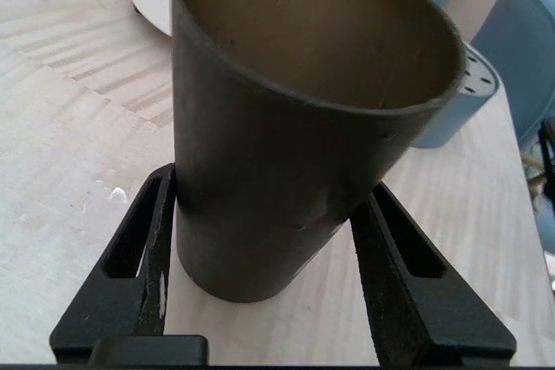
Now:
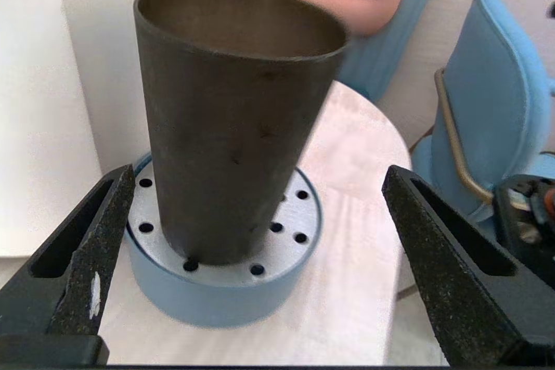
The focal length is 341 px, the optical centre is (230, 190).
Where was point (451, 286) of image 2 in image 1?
on the gripper
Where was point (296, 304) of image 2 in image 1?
[447, 152]
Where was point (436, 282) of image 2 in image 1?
on the gripper
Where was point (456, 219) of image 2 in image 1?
on the gripper
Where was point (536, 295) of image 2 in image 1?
on the gripper
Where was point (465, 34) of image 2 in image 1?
[499, 15]
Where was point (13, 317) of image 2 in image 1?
on the gripper
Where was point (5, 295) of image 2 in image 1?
on the gripper
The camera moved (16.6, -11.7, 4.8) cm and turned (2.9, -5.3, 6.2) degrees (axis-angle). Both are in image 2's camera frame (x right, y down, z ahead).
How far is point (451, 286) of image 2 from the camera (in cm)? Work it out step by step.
Same point in image 1: it moves with the camera, so can't triangulate
Depth by eye ~ 8.5 cm
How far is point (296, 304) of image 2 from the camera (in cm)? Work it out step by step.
Same point in image 1: (447, 152)
Lens distortion: small
Without the rotation = (447, 152) rotated by (-2.9, 5.3, -6.2) degrees = (488, 141)
Shift in x = 488 - 296 = 192 px
Pixels from centre = 488 - 230 = 258 px
Depth = (focal length * move right - pixels from centre * move ahead) / shift = (341 * 16.6 - 258 * 4.8) / 192 = (5660.6 - 1238.4) / 192 = 4422.2 / 192 = 23.0 cm
